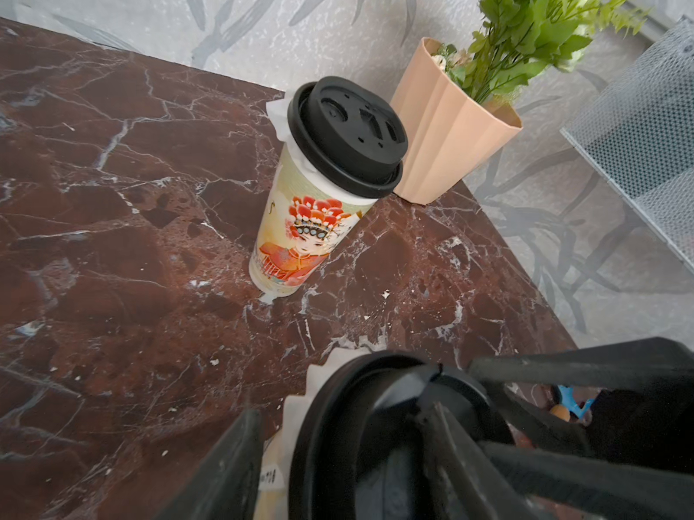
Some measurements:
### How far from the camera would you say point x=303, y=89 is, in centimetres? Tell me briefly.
The camera is separated from point x=303, y=89 by 19.0 cm.

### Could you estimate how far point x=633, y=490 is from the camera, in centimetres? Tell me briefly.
Point x=633, y=490 appears at a camera distance of 7.7 cm.

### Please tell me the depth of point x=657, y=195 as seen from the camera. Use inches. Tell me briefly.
The camera is separated from point x=657, y=195 by 17.5 in.

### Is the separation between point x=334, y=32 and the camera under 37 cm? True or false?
False

